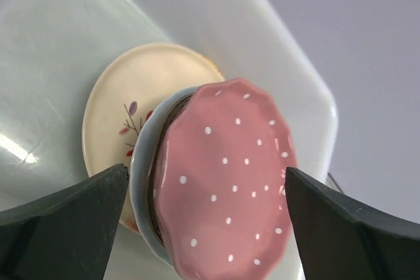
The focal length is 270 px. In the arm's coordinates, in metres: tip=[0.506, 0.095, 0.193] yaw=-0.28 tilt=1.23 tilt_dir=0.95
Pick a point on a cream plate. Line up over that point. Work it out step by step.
Cream plate: at (111, 120)
Where the gripper would land: (139, 177)
Offset right in the picture: about -0.005 m
Offset up in the picture: about 0.055 m
Picture right, in the arm's axes = (cos(yaw), sin(yaw)) = (cos(-0.28), sin(-0.28)) = (0.961, -0.276)
Picture up, in the arm's axes = (-sin(yaw), cos(yaw)) = (0.276, 0.961)
Move = offset right * picture right + offset up * picture up = -0.005 * (0.961, -0.276) + 0.055 * (0.276, 0.961) = (0.010, 0.054) m
New position = tip + move = (0.506, 0.095) + (0.010, 0.054) = (0.516, 0.149) m
Distance to move = sqrt(0.010^2 + 0.054^2) = 0.055 m
Lined up before moving (within 0.02 m)? 0.055 >= 0.02, so no
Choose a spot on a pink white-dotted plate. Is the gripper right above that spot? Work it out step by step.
Pink white-dotted plate: at (225, 183)
Where the gripper would land: (139, 177)
Offset right in the picture: about 0.081 m
Offset up in the picture: about -0.001 m
Picture right, in the arm's axes = (cos(yaw), sin(yaw)) = (cos(-0.28), sin(-0.28)) = (0.961, -0.276)
Picture up, in the arm's axes = (-sin(yaw), cos(yaw)) = (0.276, 0.961)
Move = offset right * picture right + offset up * picture up = 0.081 * (0.961, -0.276) + (-0.001) * (0.276, 0.961) = (0.078, -0.023) m
New position = tip + move = (0.506, 0.095) + (0.078, -0.023) = (0.584, 0.072) m
Distance to move = sqrt(0.078^2 + (-0.023)^2) = 0.081 m
Lined up (within 0.02 m)? 0.081 >= 0.02, so no
